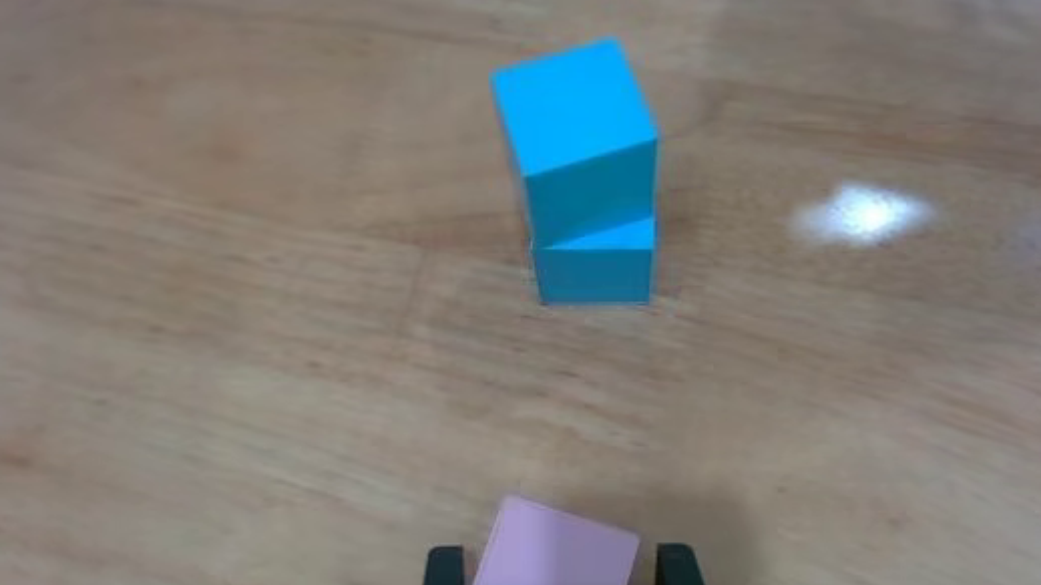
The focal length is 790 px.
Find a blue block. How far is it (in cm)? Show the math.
Location: (575, 119)
Opposite edges: (559, 54), (606, 228)
Apparent span = sqrt((606 - 559)**2 + (228 - 54)**2) = 180 px
True span ~ 4.1 cm
Depth = focal length * true span / apparent span = 790 * 4.1 / 180 = 18.0 cm
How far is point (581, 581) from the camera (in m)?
0.16
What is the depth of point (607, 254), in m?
0.19
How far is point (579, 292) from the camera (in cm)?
21.4
